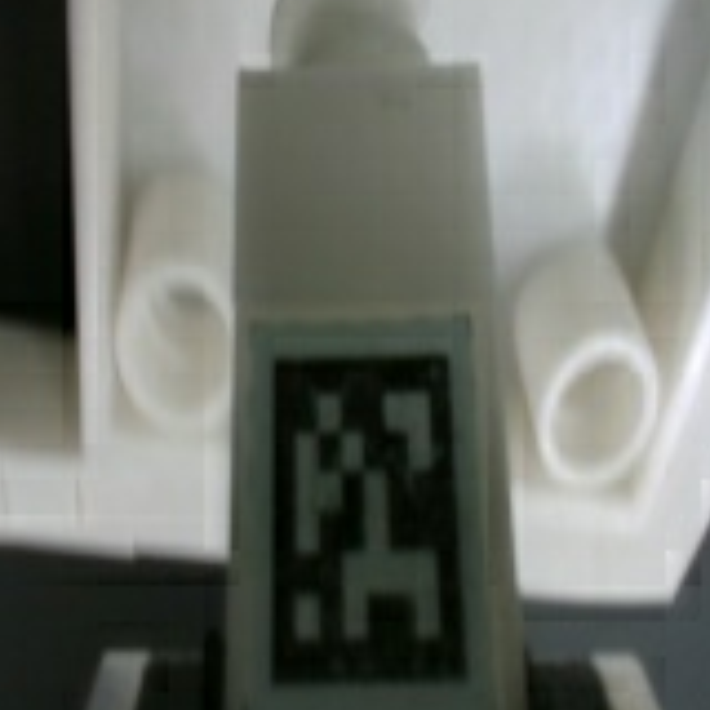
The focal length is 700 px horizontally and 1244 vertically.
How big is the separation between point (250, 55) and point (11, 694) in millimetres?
182

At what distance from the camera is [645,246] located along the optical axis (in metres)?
0.211

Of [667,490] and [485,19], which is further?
[667,490]

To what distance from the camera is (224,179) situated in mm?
190

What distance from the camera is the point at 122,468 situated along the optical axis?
7.59 inches

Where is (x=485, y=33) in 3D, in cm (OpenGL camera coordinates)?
(3.4, 4.7, -18.2)

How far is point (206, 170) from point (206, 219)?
0.010 meters

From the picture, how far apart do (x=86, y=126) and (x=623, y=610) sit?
222mm

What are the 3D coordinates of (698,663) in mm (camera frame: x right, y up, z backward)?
(140, -71, -297)

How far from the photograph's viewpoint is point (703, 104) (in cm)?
19.4

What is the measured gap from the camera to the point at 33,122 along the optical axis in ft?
0.589

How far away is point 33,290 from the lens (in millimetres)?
199

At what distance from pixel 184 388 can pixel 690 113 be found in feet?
0.475

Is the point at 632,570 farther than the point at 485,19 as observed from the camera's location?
Yes

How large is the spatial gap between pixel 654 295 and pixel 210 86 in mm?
130

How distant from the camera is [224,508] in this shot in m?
0.200

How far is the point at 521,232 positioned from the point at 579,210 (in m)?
0.016

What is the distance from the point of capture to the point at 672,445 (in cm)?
20.7

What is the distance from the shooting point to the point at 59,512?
0.195m

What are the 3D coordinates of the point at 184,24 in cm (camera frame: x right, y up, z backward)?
(-4.3, 4.7, -17.4)

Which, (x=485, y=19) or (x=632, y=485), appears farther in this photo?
(x=632, y=485)
